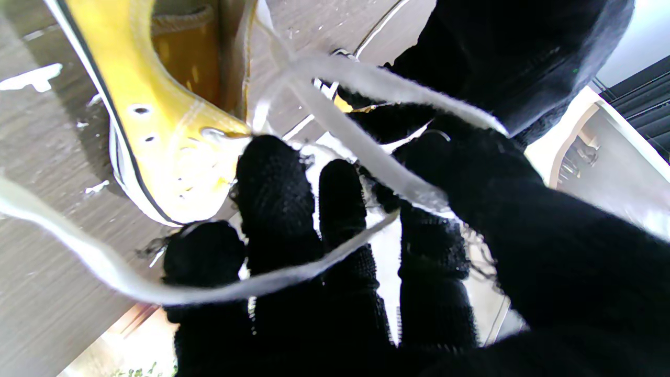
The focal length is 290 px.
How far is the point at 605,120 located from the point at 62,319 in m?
1.218

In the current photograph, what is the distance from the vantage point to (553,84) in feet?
0.339

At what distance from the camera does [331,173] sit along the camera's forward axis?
0.385 feet

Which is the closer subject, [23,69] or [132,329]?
[23,69]

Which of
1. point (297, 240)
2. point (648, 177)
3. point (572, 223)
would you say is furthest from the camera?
point (648, 177)

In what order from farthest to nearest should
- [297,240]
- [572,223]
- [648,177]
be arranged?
[648,177], [297,240], [572,223]

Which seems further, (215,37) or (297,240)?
(215,37)

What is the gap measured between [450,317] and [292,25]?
0.749 ft

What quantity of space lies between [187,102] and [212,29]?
0.048 metres

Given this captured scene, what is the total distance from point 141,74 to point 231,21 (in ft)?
0.158

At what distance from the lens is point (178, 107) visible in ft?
0.343

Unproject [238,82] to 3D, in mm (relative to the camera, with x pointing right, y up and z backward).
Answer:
(-39, 47, -120)

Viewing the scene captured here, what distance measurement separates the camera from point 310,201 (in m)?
0.090

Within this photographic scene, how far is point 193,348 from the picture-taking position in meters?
0.085

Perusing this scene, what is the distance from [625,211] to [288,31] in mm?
1030

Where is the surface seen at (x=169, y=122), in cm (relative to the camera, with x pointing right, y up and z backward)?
(-6.8, 2.9, -11.8)

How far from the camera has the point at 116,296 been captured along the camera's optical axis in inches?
13.79

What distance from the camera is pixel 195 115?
0.106 metres

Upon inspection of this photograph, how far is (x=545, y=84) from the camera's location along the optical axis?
103 millimetres

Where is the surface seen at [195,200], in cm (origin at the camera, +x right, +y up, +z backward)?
(-9.8, -0.5, -20.5)

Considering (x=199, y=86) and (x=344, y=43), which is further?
(x=344, y=43)

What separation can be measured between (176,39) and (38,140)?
81mm

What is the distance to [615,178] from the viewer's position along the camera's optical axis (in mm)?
791
